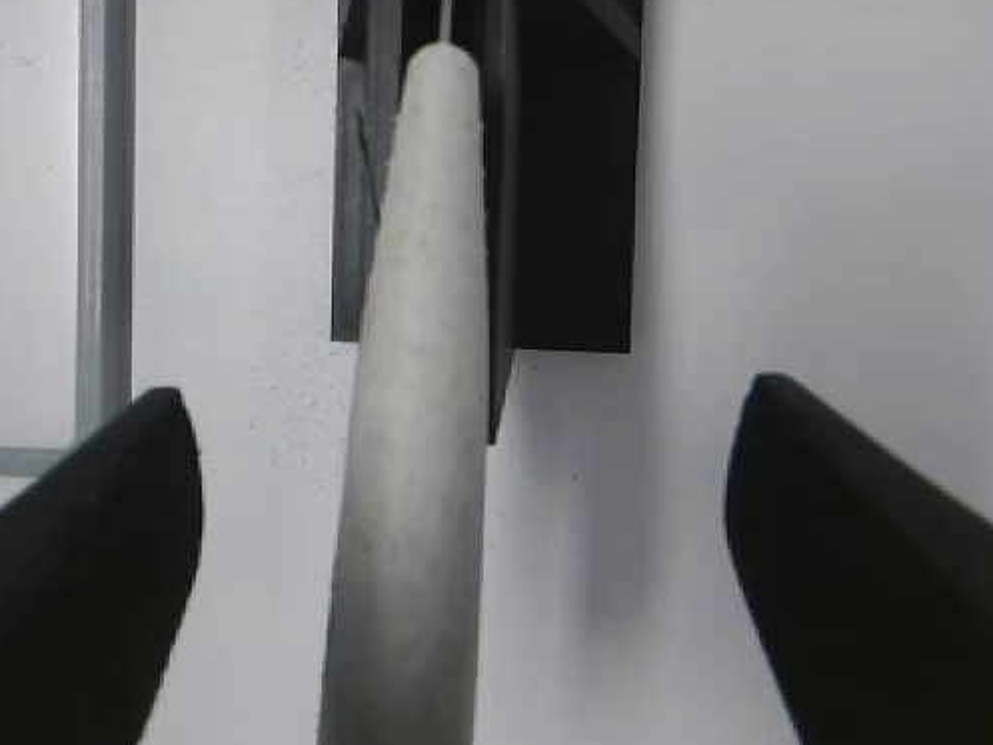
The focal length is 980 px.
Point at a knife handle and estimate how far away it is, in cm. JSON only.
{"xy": [418, 412], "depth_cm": 11.9}
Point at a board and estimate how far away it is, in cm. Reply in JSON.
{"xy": [106, 214], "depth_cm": 25.9}
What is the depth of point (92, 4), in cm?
25.5
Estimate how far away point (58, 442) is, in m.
0.26
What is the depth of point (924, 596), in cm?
7.6
